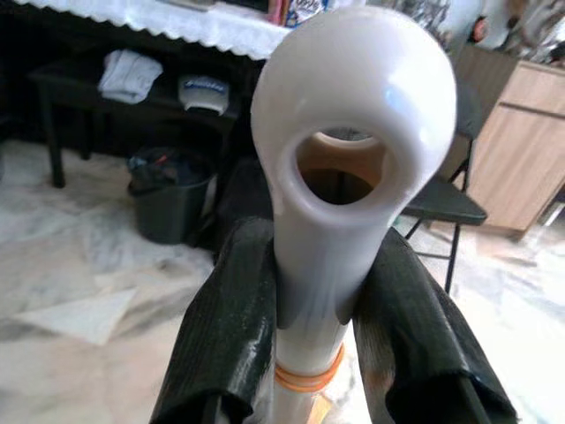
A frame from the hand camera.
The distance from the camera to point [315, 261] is 2.6 inches.
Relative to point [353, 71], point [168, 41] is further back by 43.8 inches.
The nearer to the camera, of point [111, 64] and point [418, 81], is point [418, 81].
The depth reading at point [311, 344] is 3.7 inches.
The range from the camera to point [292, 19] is 47.5 inches.
